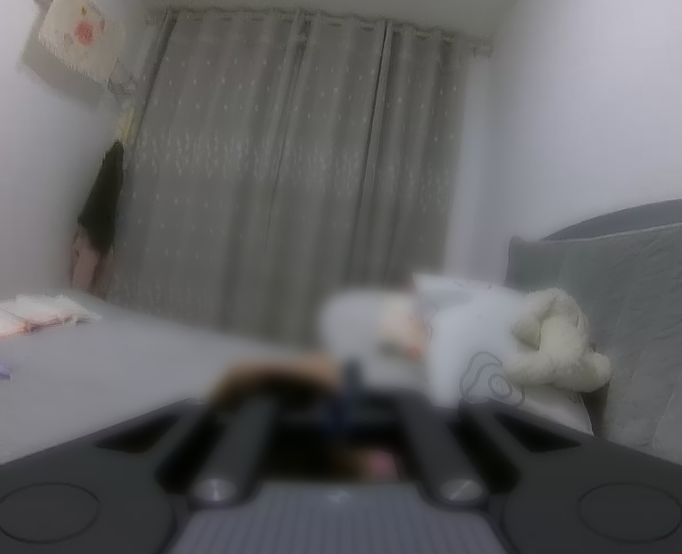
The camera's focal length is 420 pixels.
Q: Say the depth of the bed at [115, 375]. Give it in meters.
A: 0.94 m, roughly.
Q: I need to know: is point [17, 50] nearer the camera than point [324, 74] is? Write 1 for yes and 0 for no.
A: 1
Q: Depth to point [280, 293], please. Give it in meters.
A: Approximately 2.72 m.
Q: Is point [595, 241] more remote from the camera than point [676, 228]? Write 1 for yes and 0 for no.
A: 1
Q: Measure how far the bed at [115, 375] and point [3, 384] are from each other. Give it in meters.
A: Roughly 0.32 m.
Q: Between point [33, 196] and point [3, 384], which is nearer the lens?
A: Point [3, 384] is nearer the lens.
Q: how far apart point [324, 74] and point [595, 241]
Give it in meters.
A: About 2.29 m apart.
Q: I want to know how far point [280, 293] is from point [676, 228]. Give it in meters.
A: Somewhere around 2.35 m.
